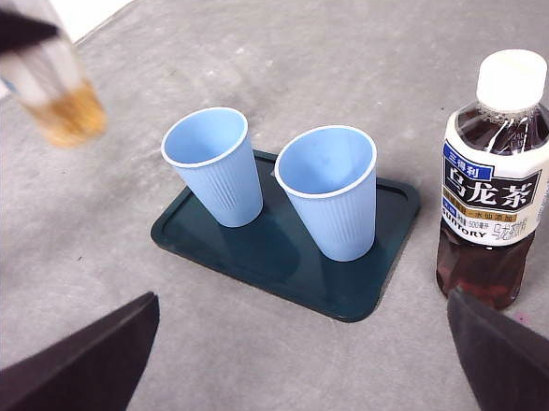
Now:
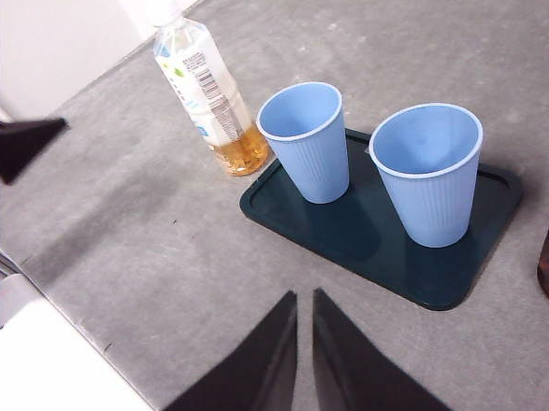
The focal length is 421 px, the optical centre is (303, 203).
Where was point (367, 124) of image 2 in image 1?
[277, 145]
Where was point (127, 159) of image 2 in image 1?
[24, 194]
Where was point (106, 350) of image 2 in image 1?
hidden
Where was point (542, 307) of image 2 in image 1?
[443, 308]
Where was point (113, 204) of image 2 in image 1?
[9, 244]
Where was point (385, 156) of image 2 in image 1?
[291, 178]
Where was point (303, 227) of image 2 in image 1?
[219, 252]
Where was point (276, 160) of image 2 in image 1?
[186, 187]
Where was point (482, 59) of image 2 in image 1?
[379, 81]
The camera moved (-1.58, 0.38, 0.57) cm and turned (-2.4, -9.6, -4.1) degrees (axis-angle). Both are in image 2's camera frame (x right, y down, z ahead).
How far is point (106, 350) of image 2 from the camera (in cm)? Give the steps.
Match in image 1: hidden, so can't triangulate
Depth ≈ 41.8 cm
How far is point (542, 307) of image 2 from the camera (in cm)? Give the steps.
Match in image 1: (443, 308)
Lens distortion: small
Without the rotation = (443, 308) rotated by (2.4, 9.6, 4.1) degrees = (517, 309)
Parallax in x = 517 - 542 = -25 px
Pixels from centre = 517 - 303 = 214 px
Depth = (focal length × move right - pixels from centre × move ahead) / parallax = (421 × (-1.58) - 214 × 0.57) / (-25) = (-665.18 - 121.98) / (-25) = -787.16 / (-25) = 31.5 cm
